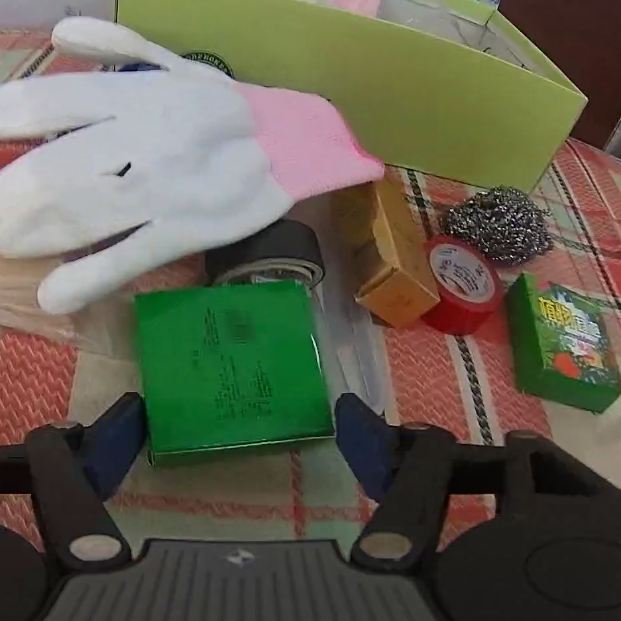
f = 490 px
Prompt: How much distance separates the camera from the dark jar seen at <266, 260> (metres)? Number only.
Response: 0.180

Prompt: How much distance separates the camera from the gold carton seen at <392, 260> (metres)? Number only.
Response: 0.183

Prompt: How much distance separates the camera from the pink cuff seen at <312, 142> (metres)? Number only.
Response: 0.204

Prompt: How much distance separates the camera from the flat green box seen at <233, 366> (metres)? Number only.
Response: 0.161

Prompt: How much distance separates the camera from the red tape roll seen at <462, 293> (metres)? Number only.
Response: 0.205

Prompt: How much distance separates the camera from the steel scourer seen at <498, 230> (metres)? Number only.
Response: 0.222

